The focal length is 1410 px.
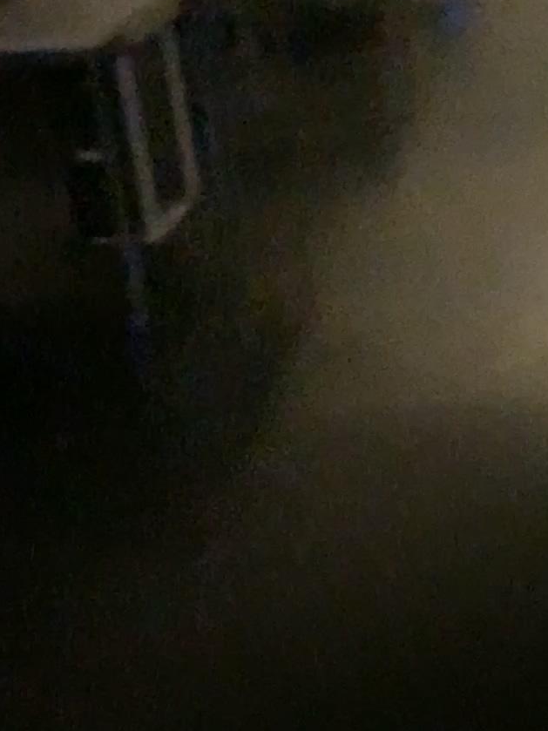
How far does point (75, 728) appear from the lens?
2189 mm

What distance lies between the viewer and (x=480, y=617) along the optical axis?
7.61ft

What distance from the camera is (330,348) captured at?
339 cm

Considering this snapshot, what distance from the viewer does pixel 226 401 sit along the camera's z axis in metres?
3.19

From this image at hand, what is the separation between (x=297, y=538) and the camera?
2.61 metres

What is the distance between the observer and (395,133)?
4888mm

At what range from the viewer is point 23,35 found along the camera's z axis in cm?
354

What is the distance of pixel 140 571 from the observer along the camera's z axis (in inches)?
101

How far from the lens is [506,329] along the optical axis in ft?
11.1
